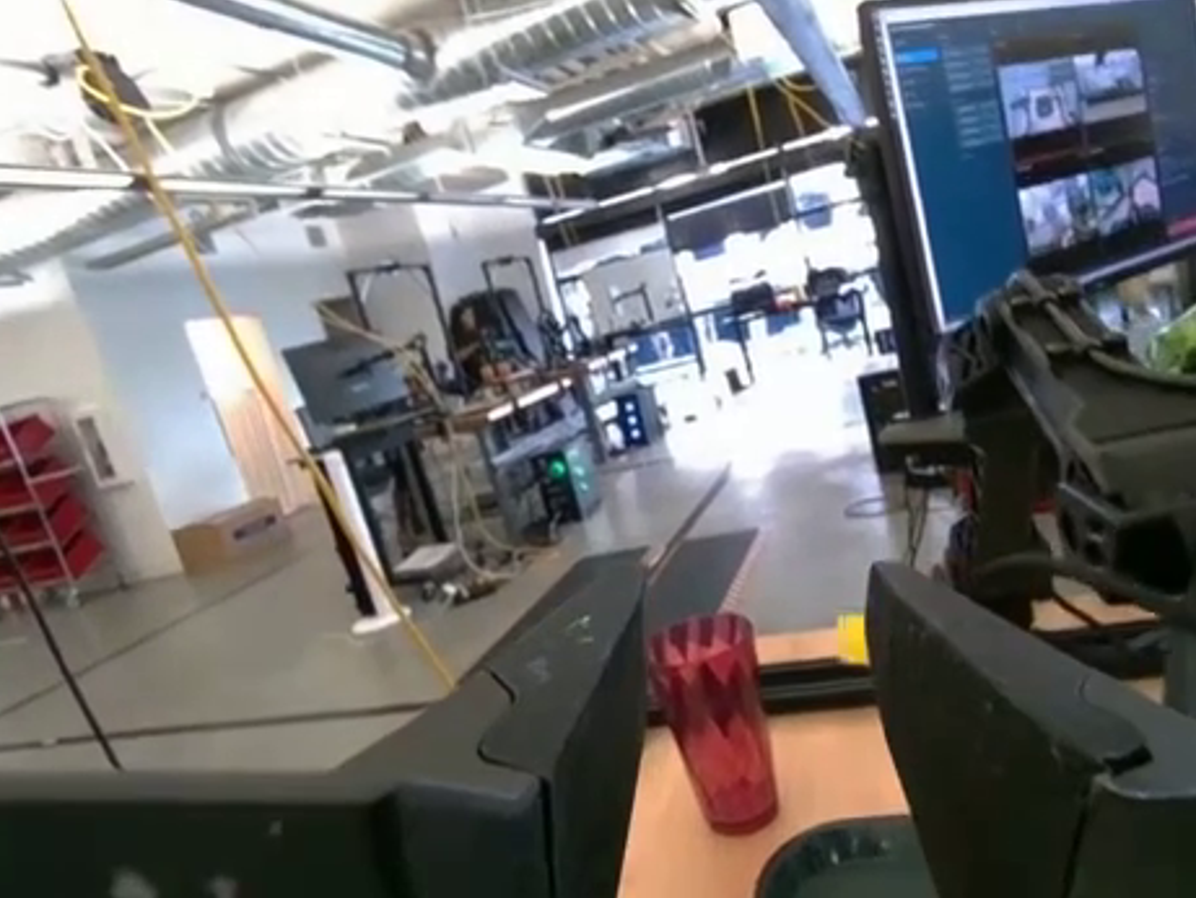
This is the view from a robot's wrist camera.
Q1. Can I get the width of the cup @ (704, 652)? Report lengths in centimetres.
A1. 7.2 cm

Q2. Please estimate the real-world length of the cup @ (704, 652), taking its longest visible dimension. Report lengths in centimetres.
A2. 17.1 cm

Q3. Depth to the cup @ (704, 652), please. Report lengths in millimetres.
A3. 684 mm

